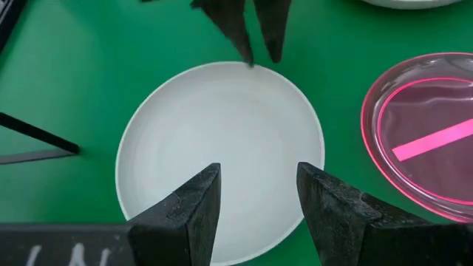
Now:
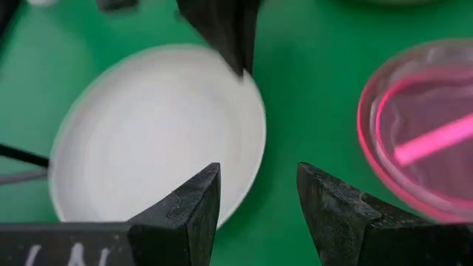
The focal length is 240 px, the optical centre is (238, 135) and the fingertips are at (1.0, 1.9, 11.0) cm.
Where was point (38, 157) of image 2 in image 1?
[64, 141]
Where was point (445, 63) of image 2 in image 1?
[445, 71]
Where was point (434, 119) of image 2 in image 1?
[431, 122]
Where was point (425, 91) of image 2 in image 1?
[425, 95]
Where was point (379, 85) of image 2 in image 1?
[383, 88]
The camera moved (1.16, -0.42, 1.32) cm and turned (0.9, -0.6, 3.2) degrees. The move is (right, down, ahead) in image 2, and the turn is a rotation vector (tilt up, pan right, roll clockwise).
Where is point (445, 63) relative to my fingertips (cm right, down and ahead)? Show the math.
Same point in image 1: (445, 71)
Lens distortion: small
Corrected for the turn = (445, 71) rotated by (-0.9, 0.6, -3.2) degrees = (445, 63)
Parallax in x = 445 − 445 = 0 px, too small to triangulate
Estimated depth ≈ 21.6 cm
Right of the camera ≈ 18.9 cm
Down from the camera ≈ -6.6 cm
From the fingertips = (right, down, depth) − fingertips = (18.9, -6.6, 21.6) − (1.0, 1.9, 11.0) = (17.9, -8.5, 10.6) cm
Between the fingers? no
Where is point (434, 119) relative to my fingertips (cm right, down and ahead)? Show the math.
Same point in image 1: (431, 122)
Lens distortion: small
Corrected for the turn = (431, 122) rotated by (-0.9, 0.6, -3.2) degrees = (434, 115)
Parallax in y = 115 − 119 = -4 px, too small to triangulate
Estimated depth ≈ 20.4 cm
Right of the camera ≈ 16.9 cm
Down from the camera ≈ -1.4 cm
From the fingertips = (right, down, depth) − fingertips = (16.9, -1.4, 20.4) − (1.0, 1.9, 11.0) = (15.9, -3.3, 9.4) cm
Between the fingers? no
